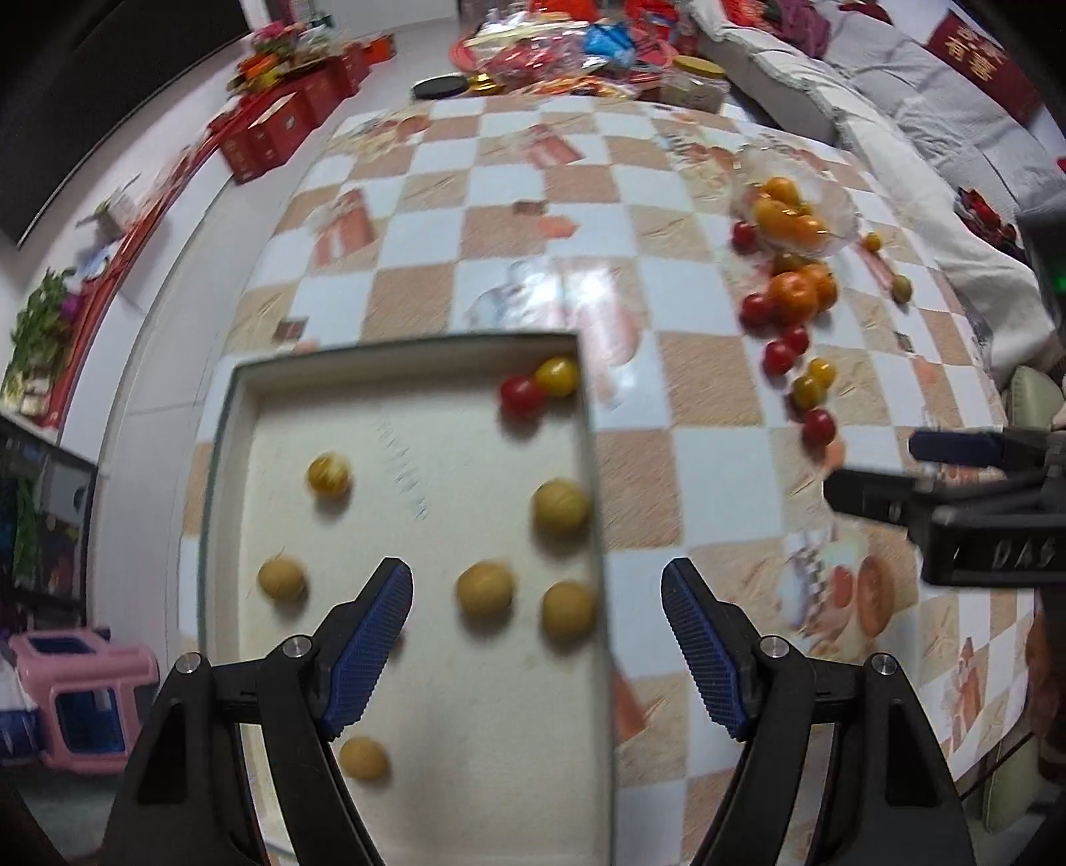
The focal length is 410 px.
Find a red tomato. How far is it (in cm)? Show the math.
Pixel: (520, 395)
Edges: (500, 397), (544, 397)
Apparent size = 544 - 500 = 44 px
Physical size ≈ 2.2 cm
Distance = focal length × physical size / apparent size = 410 × 2.2 / 44 = 20.5 cm
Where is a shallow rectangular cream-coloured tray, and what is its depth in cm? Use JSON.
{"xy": [494, 729], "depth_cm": 16.8}
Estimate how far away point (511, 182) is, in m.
0.30
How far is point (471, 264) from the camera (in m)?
0.26
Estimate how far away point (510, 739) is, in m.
0.17
